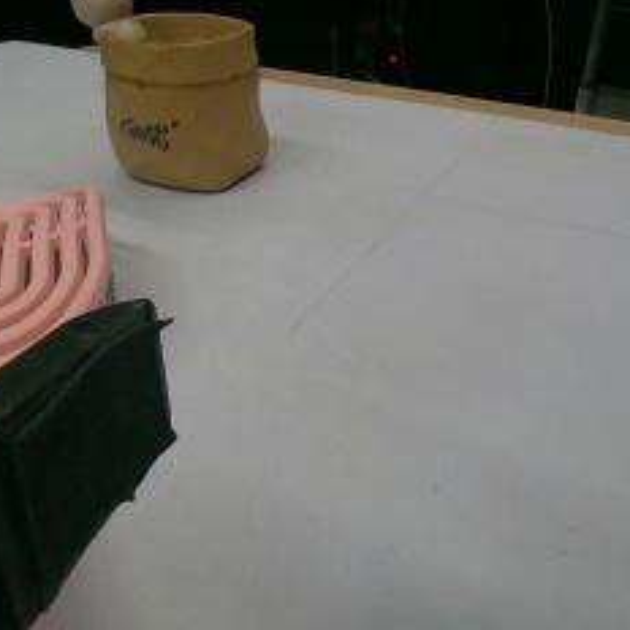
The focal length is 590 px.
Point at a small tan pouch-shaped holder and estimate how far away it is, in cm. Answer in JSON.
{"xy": [183, 80], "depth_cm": 28.1}
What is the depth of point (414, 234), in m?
0.28
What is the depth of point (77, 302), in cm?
18.0
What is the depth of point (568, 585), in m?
0.14
